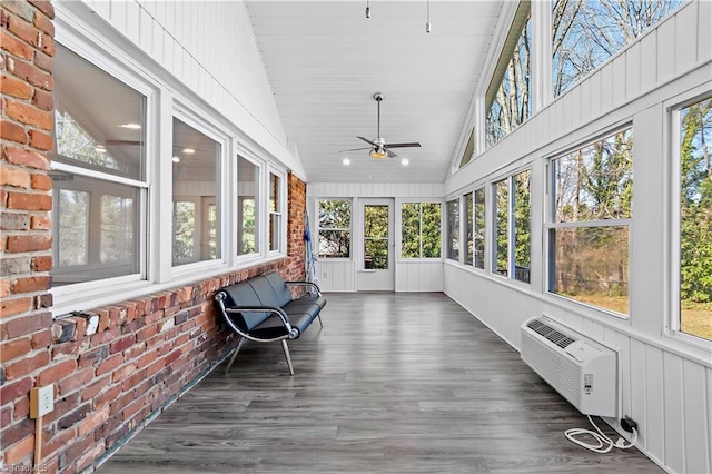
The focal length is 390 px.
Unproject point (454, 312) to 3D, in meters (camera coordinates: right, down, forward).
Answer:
(1.53, 1.17, 5.99)

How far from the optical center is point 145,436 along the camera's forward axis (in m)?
2.31

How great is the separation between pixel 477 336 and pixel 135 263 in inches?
144

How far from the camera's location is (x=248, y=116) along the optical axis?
426 cm

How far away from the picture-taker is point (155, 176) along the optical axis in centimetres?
264

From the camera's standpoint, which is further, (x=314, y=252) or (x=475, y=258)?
(x=314, y=252)

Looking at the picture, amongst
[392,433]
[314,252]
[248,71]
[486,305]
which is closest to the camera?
[392,433]

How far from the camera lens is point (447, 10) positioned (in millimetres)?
4414

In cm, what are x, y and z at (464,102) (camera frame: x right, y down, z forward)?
(163, -201, 579)

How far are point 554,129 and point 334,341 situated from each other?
304cm

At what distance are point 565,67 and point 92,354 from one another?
3.97 m

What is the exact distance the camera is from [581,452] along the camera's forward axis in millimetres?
2188

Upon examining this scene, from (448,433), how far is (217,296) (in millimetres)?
2108

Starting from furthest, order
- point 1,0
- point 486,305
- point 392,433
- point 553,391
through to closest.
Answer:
point 486,305 > point 553,391 > point 392,433 > point 1,0

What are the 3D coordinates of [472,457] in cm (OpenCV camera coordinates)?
(64, 122, 213)

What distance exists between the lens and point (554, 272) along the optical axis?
11.5 feet

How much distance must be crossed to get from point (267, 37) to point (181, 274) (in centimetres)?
317

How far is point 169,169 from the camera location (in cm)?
275

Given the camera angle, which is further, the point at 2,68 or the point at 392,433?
the point at 392,433

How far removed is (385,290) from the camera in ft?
27.1

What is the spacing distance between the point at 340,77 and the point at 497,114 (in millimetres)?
2135

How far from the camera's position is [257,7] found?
171 inches

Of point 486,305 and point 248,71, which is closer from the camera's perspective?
point 248,71
